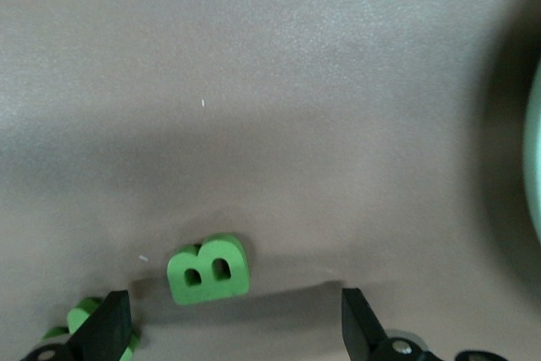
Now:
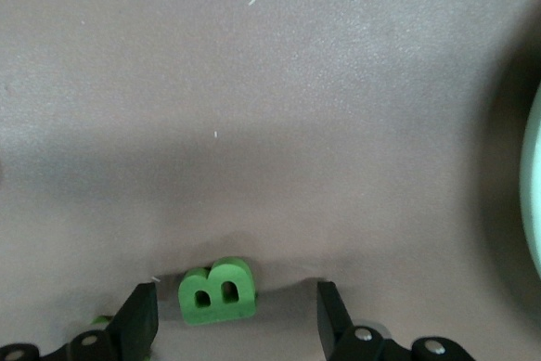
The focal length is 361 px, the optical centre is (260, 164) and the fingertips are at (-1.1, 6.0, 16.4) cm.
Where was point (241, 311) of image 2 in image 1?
[234, 289]
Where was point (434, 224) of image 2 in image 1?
[439, 211]
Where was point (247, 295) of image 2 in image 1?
[239, 272]
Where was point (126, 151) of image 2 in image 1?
[108, 123]
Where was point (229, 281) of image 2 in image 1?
[221, 258]
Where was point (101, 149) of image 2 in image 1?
[81, 121]
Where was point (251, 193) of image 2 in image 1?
[244, 174]
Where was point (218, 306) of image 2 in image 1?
[209, 284]
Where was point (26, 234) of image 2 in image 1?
[3, 213]
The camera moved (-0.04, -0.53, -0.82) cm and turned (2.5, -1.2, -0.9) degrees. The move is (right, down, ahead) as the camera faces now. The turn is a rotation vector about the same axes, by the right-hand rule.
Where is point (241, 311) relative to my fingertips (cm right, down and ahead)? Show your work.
Same point in image 1: (234, 289)
Lens distortion: small
Without the rotation = (234, 289) rotated by (-2.5, 1.2, 0.9) degrees = (239, 306)
Disparity in y = 306 − 311 = -5 px, too small to triangulate
Estimated depth ≈ 14.8 cm
Right of the camera = (x − centre x) × depth ÷ focal length = (241 − 260) × 14.8 ÷ 361 = -0.8 cm
Down from the camera = (y − centre y) × depth ÷ focal length = (311 − 164) × 14.8 ÷ 361 = 6.0 cm
From the fingertips = (right, down, depth) − fingertips = (-0.8, 6.0, 14.8) − (-1.1, 6.0, 16.4) = (0.3, 0.0, -1.6) cm
Would closing now pinch that exact spot? yes
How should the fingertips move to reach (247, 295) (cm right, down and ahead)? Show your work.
Same point in image 1: (239, 272)
Lens distortion: small
Without the rotation = (239, 272) rotated by (-2.5, 1.2, 0.9) degrees = (244, 289)
Disparity in y = 289 − 295 = -6 px, too small to triangulate
Estimated depth ≈ 14.6 cm
Right of the camera = (x − centre x) × depth ÷ focal length = (247 − 260) × 14.6 ÷ 361 = -0.5 cm
Down from the camera = (y − centre y) × depth ÷ focal length = (295 − 164) × 14.6 ÷ 361 = 5.3 cm
From the fingertips = (right, down, depth) − fingertips = (-0.5, 5.3, 14.6) − (-1.1, 6.0, 16.4) = (0.6, -0.7, -1.8) cm
Would closing now pinch that exact spot? yes
